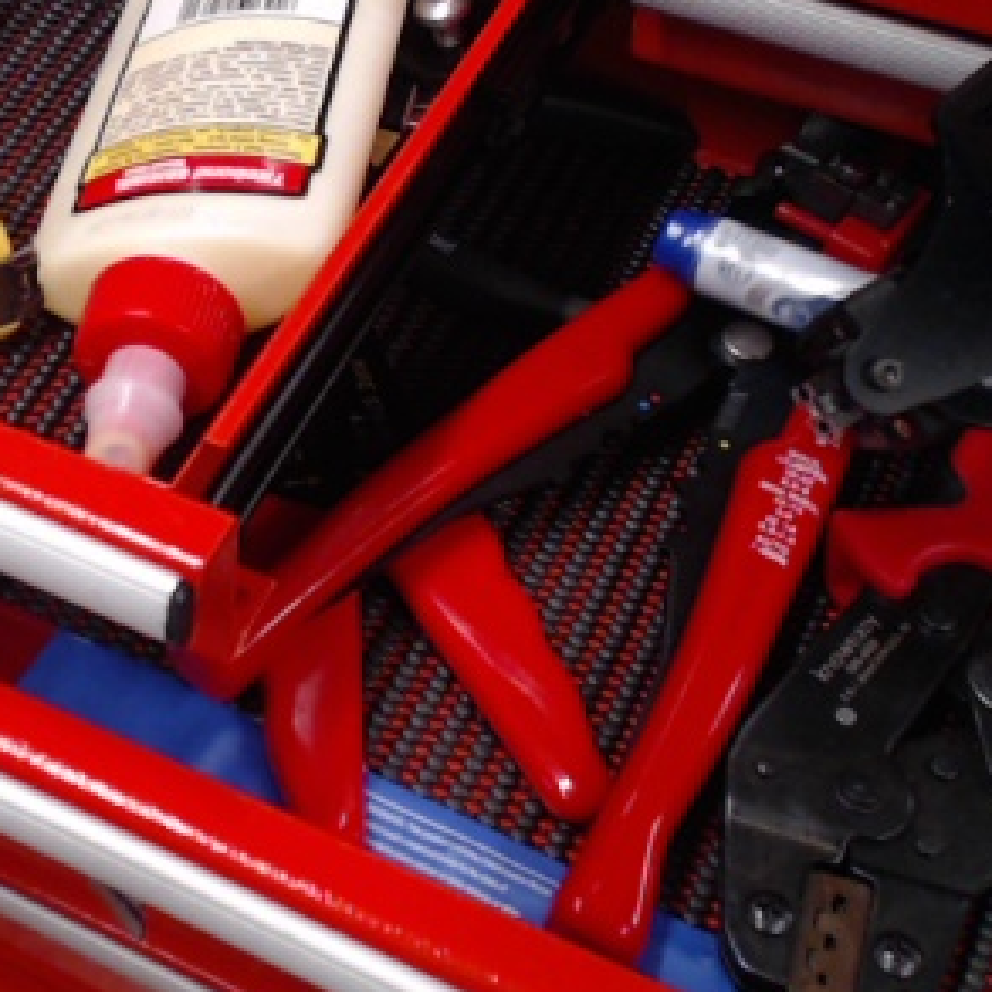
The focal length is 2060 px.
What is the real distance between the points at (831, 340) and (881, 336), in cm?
2.6
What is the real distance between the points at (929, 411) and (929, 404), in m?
0.001
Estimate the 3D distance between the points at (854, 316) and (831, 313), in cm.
0.6
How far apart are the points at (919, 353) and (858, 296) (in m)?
0.02
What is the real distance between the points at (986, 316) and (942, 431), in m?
0.02
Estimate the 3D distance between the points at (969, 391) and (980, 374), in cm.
1.9
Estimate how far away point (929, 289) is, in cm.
34.0
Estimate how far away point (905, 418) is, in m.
0.35
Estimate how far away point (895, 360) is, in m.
0.34
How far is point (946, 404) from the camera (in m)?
0.35
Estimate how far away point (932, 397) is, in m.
0.34
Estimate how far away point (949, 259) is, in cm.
34.1
